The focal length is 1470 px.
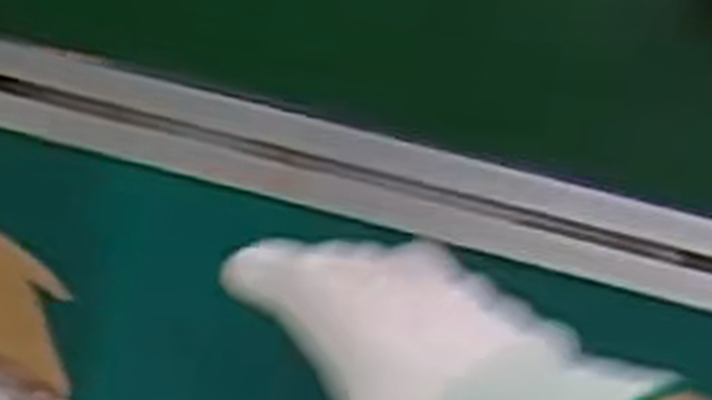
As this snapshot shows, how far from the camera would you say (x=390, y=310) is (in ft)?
1.515

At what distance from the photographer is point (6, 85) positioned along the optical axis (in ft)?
2.249

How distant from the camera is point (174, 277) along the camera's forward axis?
0.587 metres

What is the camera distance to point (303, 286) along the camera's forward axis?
0.491 metres

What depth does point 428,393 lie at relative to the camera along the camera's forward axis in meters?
0.434

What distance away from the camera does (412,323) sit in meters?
0.453

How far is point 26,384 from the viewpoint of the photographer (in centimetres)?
57.9
